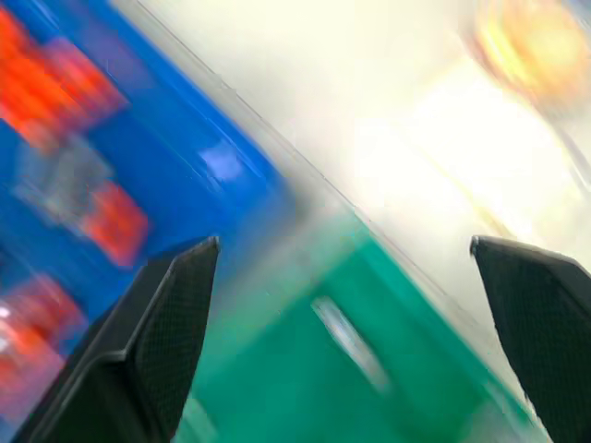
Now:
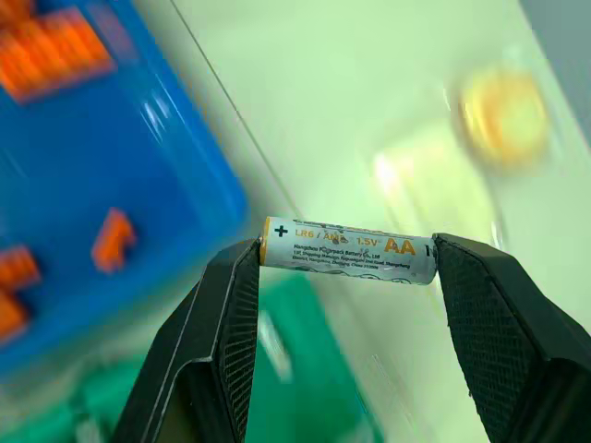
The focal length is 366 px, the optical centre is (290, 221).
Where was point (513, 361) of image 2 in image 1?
on the gripper
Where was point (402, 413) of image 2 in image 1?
hidden
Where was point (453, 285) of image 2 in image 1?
on the gripper
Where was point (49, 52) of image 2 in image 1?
[64, 104]
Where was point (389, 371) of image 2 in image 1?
hidden
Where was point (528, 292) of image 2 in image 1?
on the gripper
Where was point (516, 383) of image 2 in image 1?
on the gripper
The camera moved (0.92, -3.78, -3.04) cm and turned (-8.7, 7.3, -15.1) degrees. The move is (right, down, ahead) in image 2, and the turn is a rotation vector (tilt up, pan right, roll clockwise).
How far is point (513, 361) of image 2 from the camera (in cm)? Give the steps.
In image 1: it moves with the camera, so can't triangulate
Estimated depth ≈ 6.2 cm
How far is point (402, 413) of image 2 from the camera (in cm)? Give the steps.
In image 1: hidden, so can't triangulate
Estimated depth ≈ 30.0 cm
